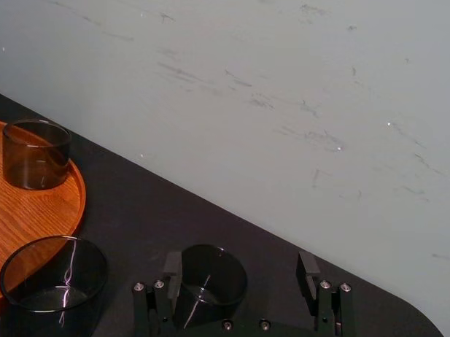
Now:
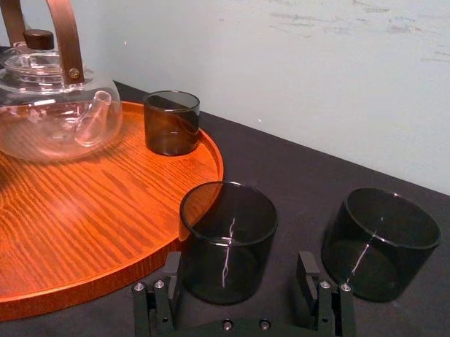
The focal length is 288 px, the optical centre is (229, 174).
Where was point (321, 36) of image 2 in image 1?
[199, 93]
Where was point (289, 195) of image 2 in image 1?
[149, 239]
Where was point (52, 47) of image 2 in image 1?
out of view
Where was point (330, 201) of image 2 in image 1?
[186, 246]
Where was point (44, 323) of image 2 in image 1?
out of view
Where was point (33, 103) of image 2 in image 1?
out of view
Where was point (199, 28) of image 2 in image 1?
[88, 57]
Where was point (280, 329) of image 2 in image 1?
on the gripper
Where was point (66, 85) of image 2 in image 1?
out of view
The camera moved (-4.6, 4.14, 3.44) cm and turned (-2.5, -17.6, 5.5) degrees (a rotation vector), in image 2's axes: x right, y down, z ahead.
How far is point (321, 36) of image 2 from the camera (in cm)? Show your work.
In image 1: (199, 93)
Lens distortion: small
With the camera's turn undone = (199, 93) rotated by (2.5, 17.6, -5.5) degrees = (280, 77)
Disparity in x = 280 - 321 = -41 px
Pixels from centre = 280 - 229 = 51 px
Depth = (focal length * move right - pixels from centre * move ahead) / disparity = (288 * (-4.6) - 51 * 3.44) / (-41) = (-1324.8 - 175.44) / (-41) = -1500.24 / (-41) = 36.6 cm
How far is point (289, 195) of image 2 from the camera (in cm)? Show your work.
In image 1: (149, 239)
Lens distortion: small
With the camera's turn undone = (149, 239) rotated by (2.5, 17.6, -5.5) degrees = (245, 227)
Disparity in x = 245 - 289 = -44 px
Pixels from centre = 245 - 229 = 16 px
Depth = (focal length * move right - pixels from centre * move ahead) / disparity = (288 * (-4.6) - 16 * 3.44) / (-44) = (-1324.8 - 55.04) / (-44) = -1379.84 / (-44) = 31.4 cm
